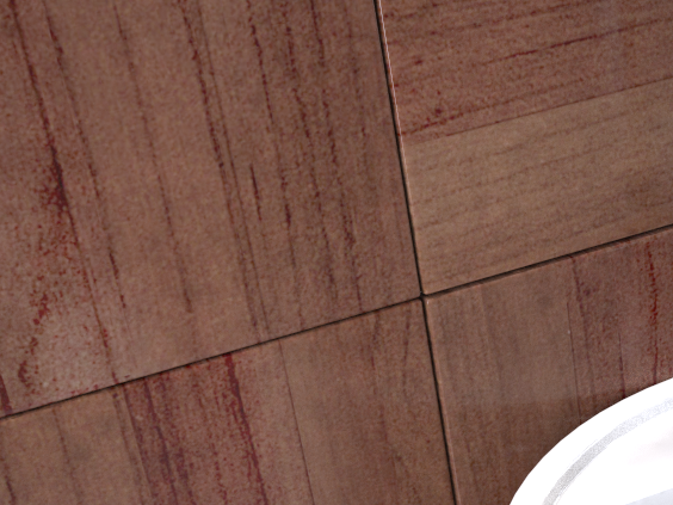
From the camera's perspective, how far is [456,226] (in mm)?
537

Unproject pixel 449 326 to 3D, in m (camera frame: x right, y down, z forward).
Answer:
(0.06, 0.04, 0.55)

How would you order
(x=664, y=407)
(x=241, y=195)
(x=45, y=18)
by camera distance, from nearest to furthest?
(x=45, y=18) < (x=241, y=195) < (x=664, y=407)

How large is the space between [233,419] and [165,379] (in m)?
0.04

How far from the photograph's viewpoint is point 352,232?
0.52 metres

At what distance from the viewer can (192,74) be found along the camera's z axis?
48cm

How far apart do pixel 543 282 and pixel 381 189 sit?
4.1 inches

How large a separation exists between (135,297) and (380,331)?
126mm

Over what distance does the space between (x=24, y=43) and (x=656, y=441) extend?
368 millimetres

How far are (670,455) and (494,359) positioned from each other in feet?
0.32

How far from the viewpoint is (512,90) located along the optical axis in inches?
20.8

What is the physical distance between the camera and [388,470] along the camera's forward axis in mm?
557

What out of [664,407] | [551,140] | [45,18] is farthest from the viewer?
[664,407]

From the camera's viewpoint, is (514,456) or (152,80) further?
(514,456)

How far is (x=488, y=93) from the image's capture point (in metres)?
0.53

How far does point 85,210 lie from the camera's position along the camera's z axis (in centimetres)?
48

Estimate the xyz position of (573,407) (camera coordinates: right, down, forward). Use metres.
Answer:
(0.13, 0.08, 0.58)

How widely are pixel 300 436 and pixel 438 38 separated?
0.21 meters

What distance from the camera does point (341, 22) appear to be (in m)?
0.49

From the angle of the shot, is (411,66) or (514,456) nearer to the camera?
(411,66)

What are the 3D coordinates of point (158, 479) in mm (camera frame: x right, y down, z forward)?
(-89, 113, 516)

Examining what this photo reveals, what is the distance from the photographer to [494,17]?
1.70ft
